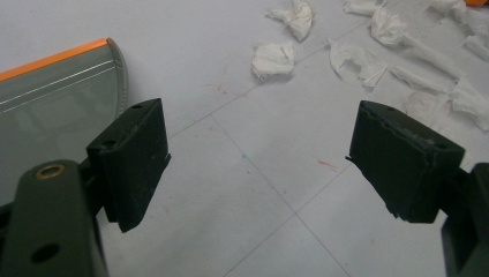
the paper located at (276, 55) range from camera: 0.221 metres
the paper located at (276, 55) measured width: 0.038 metres
